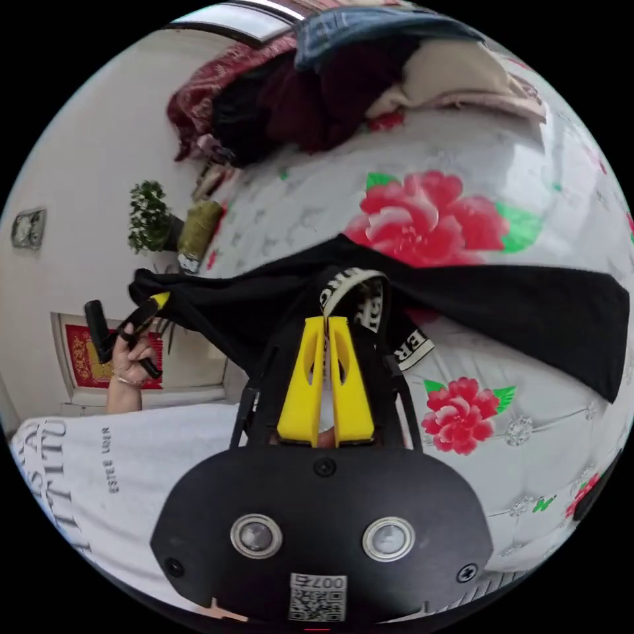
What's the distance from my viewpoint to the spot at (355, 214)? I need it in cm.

28.1

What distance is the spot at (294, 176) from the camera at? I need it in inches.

16.0

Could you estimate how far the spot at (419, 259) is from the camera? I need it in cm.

21.2

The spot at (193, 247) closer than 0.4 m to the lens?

No

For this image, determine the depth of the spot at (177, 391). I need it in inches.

69.2

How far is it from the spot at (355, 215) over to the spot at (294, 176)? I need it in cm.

27.8

